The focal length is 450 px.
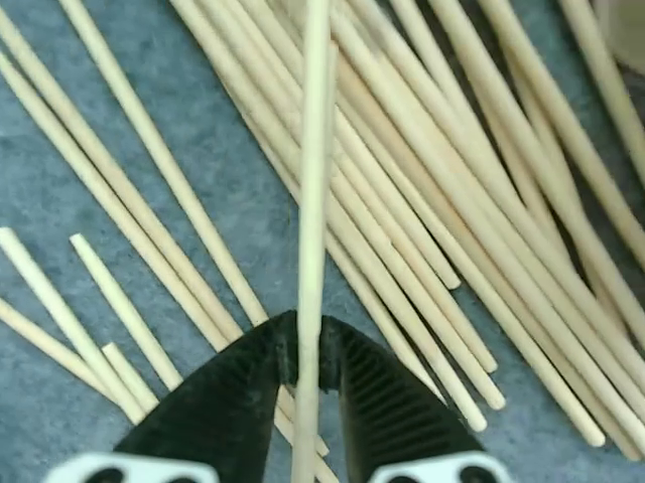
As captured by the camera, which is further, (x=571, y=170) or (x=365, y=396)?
(x=571, y=170)

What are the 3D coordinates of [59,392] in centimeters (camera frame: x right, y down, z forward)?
(-10.6, 5.8, 17.6)

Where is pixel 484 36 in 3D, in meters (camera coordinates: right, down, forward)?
(0.043, -0.060, 0.132)

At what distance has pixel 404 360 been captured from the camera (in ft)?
0.507

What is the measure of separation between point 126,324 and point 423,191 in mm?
113

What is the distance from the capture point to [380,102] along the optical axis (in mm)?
133

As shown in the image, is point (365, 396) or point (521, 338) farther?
point (521, 338)

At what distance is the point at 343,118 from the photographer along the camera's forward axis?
5.26 inches

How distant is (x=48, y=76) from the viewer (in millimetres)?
147

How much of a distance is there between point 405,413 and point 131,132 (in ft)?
0.405

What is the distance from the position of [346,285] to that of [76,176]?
100 millimetres

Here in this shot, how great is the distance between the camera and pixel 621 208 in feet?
0.442

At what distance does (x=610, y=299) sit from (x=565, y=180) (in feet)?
0.133

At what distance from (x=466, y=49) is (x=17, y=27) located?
143 millimetres

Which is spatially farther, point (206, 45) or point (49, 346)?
point (49, 346)

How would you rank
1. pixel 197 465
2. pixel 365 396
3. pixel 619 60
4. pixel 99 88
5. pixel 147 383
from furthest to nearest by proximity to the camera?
pixel 147 383 > pixel 99 88 > pixel 619 60 > pixel 365 396 > pixel 197 465

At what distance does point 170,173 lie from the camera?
149 millimetres

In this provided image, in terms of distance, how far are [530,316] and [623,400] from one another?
4.0cm

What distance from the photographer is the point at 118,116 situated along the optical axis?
150mm

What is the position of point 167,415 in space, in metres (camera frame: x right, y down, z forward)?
(-0.032, 0.033, 0.087)

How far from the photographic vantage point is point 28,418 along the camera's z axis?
0.180m

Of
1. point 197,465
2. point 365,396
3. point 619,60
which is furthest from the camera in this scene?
point 619,60

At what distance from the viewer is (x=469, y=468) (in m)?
0.074
